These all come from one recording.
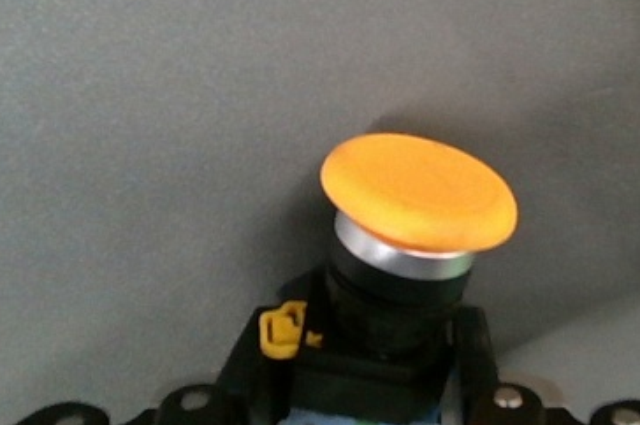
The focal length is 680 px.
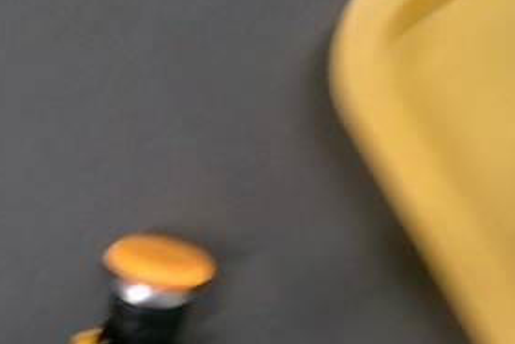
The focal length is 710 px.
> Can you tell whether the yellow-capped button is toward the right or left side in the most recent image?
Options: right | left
left
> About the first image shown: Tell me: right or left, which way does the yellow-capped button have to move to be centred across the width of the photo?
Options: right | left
left
